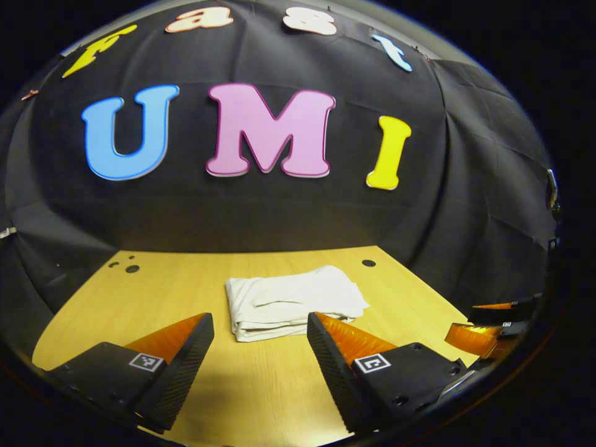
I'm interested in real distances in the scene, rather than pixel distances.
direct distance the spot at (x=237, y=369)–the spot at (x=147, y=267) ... 0.496 meters
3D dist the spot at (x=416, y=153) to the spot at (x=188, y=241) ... 0.934 meters
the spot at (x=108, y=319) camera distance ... 0.263 meters
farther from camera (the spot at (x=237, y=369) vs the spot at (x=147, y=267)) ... the spot at (x=147, y=267)
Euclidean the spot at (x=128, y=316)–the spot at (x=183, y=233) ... 0.358 meters
